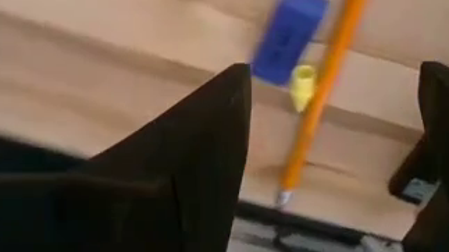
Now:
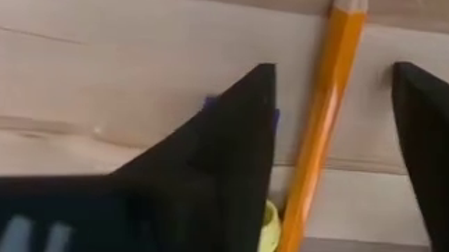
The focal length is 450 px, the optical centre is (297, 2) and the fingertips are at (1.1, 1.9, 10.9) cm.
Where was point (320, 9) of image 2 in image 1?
out of view
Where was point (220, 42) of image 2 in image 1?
out of view
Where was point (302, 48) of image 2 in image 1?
out of view
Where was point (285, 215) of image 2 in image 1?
[320, 80]
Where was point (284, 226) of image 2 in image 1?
[318, 87]
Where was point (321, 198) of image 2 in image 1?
[345, 73]
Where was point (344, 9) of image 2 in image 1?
out of view
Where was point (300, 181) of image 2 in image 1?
[331, 56]
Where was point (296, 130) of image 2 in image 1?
[333, 18]
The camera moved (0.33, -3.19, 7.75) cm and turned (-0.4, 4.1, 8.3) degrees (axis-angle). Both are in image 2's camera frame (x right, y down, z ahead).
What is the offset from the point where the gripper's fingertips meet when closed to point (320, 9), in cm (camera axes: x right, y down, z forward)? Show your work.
Match in image 1: out of view, so can't triangulate
Depth by eye ≈ 10.3 cm
Right of the camera = (x − centre x) × depth ÷ focal length = (320 − 297) × 10.3 ÷ 450 = 0.5 cm
Down from the camera = (y − centre y) × depth ÷ focal length = (9 − 2) × 10.3 ÷ 450 = 0.2 cm
From the fingertips = (right, down, depth) − fingertips = (0.5, 0.2, 10.3) − (1.1, 1.9, 10.9) = (-0.6, -1.7, -0.6) cm
Would closing now pinch that exact spot? no
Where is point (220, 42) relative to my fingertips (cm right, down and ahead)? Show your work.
Match in image 1: out of view, so can't triangulate
Depth by eye ≈ 10.8 cm
Right of the camera = (x − centre x) × depth ÷ focal length = (220 − 297) × 10.8 ÷ 450 = -1.8 cm
Down from the camera = (y − centre y) × depth ÷ focal length = (42 − 2) × 10.8 ÷ 450 = 1.0 cm
From the fingertips = (right, down, depth) − fingertips = (-1.8, 1.0, 10.8) − (1.1, 1.9, 10.9) = (-2.9, -0.9, -0.1) cm
Would closing now pinch that exact spot? maybe
